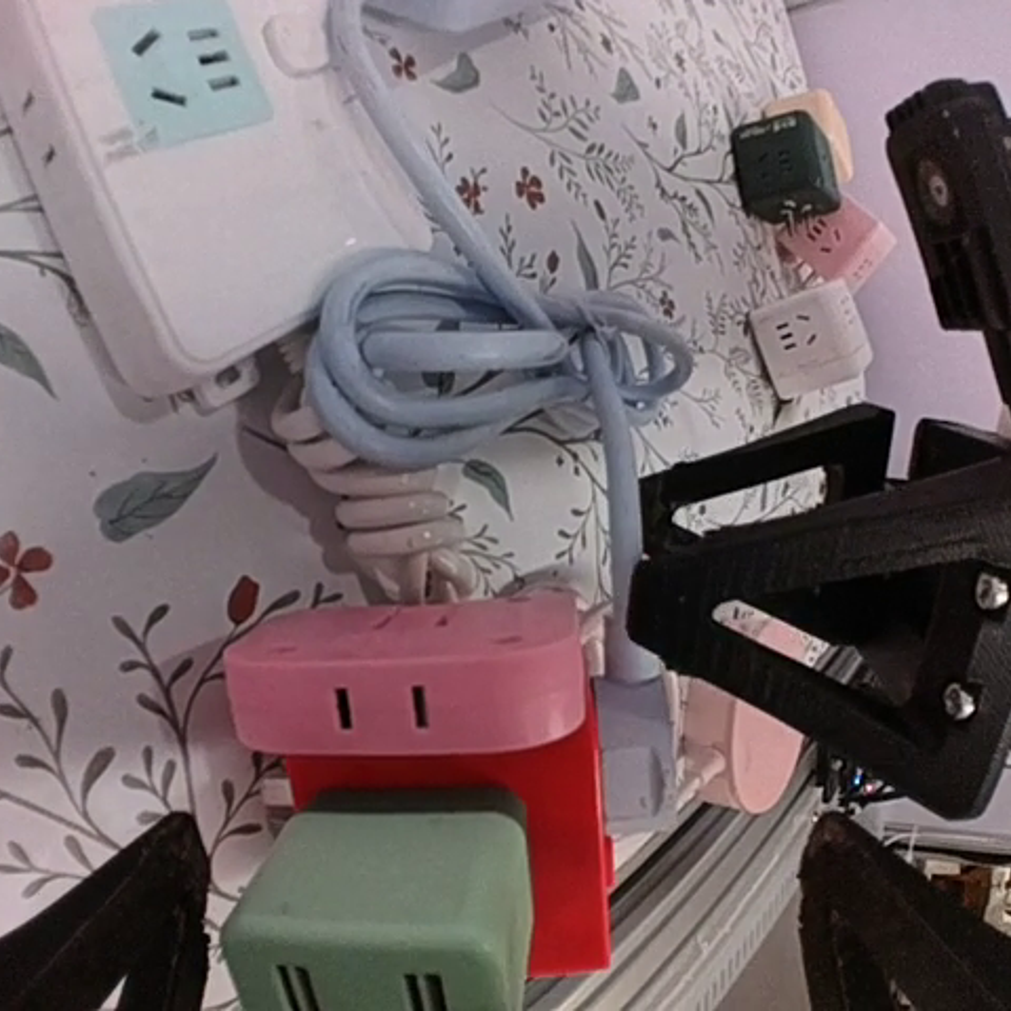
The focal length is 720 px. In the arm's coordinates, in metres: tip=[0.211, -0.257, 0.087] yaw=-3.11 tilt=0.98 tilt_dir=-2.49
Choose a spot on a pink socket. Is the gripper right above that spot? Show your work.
Pink socket: at (483, 675)
Going straight down, the gripper lands at: (475, 856)
Error right in the image ~ 0.008 m
Error up in the image ~ 0.027 m
Image right, in the arm's axes = (cos(yaw), sin(yaw)) = (cos(-3.11), sin(-3.11)) = (-1.000, -0.032)
Image up, in the arm's axes = (-sin(yaw), cos(yaw)) = (0.032, -1.000)
Move = error right * image right + error up * image up = 0.008 * (-1.000, -0.032) + 0.027 * (0.032, -1.000) = (-0.007, -0.027) m
Goal = tip + move = (0.211, -0.257) + (-0.007, -0.027) = (0.204, -0.284) m
Length of the move = sqrt((-0.007)**2 + (-0.027)**2) = 0.028 m
Lined up (within 0.02 m)? 0.028 >= 0.02, so no
